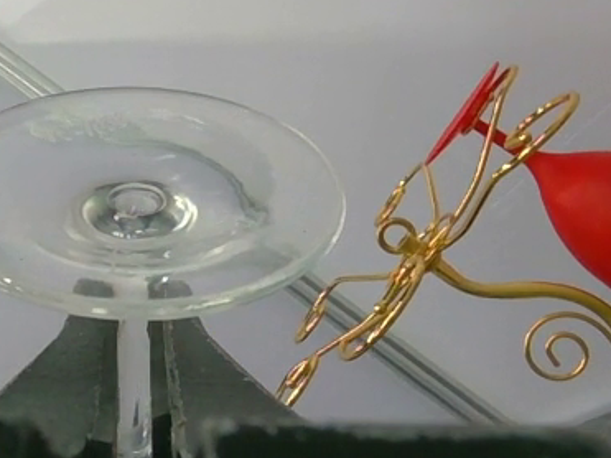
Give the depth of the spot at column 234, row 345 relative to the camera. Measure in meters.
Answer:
0.916
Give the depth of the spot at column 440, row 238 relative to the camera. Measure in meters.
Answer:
0.425
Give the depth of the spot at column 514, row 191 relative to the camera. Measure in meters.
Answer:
0.767
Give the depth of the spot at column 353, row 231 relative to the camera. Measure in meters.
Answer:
0.904
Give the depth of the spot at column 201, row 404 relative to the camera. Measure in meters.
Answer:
0.082
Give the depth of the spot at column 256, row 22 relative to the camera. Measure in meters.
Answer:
0.765
